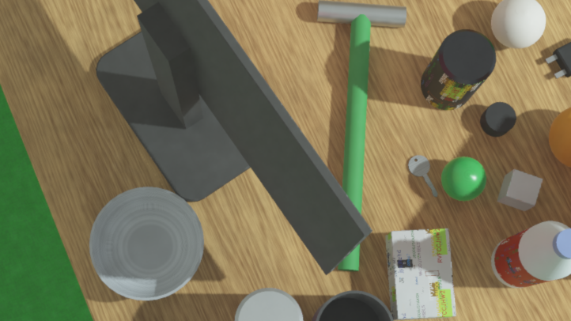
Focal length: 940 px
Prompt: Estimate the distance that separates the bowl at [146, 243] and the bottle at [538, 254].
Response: About 453 mm apart.

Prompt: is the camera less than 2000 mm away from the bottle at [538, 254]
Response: Yes

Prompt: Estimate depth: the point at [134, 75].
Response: Depth: 1162 mm.

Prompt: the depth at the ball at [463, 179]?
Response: The ball at [463, 179] sits about 1109 mm away.

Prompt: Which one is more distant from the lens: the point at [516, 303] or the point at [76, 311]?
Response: The point at [76, 311] is further away.

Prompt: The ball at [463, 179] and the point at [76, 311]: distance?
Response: 1155 mm or so.

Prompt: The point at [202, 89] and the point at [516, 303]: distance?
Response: 460 mm or so.

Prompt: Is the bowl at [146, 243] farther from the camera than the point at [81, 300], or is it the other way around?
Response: It would be the point at [81, 300].

